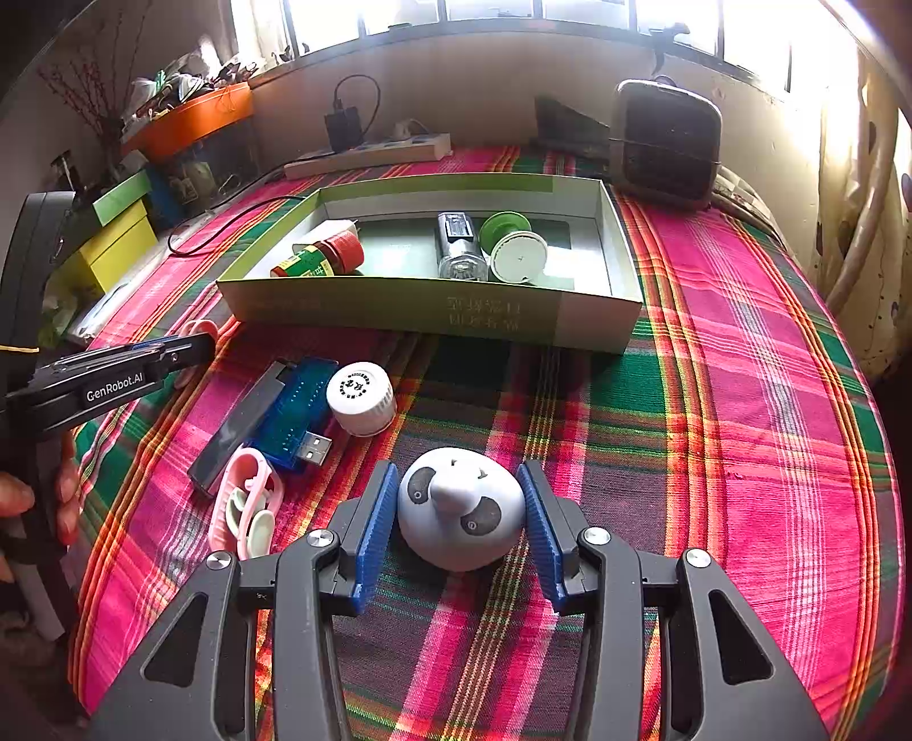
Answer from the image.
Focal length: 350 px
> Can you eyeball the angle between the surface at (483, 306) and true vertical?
2°.
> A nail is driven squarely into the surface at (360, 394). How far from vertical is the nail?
1°.
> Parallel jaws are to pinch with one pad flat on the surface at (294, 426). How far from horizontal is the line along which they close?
88°.
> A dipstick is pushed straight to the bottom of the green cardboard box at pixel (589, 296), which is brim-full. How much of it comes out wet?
3 cm.
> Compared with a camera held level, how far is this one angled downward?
49°.
